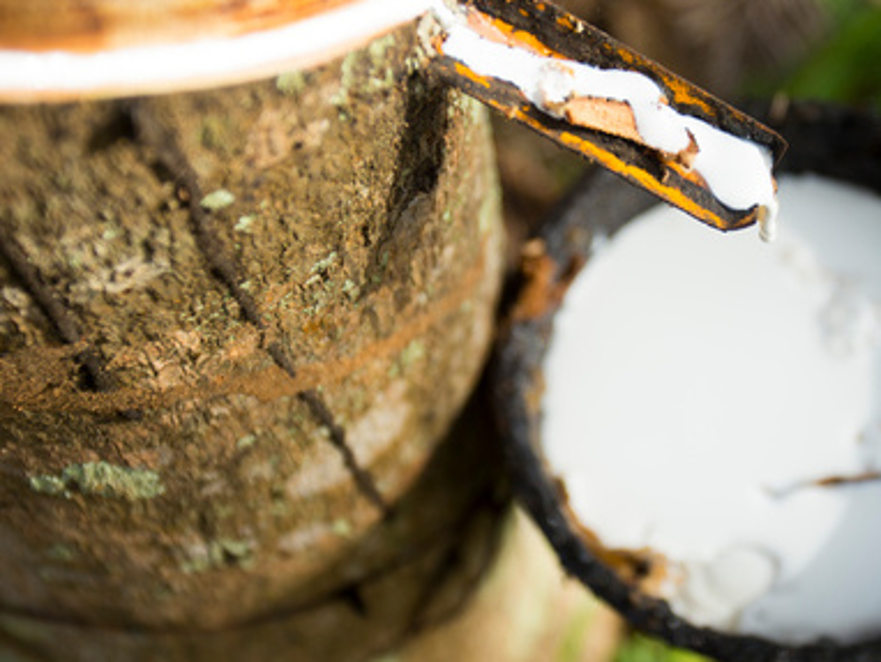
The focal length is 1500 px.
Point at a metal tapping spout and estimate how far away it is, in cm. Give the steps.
Position in the image: (605, 100)
Endpoints: (443, 17), (776, 206)
Size in the image = √((776 − 443)² + (206 − 17)²) = 383 px
Physical size ≈ 6.3 cm
Distance = focal length × physical size / size in the image = 1500 × 6.3 / 383 = 24.7 cm
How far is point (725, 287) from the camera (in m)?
0.358
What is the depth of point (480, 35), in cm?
23.8
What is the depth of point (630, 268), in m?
0.357
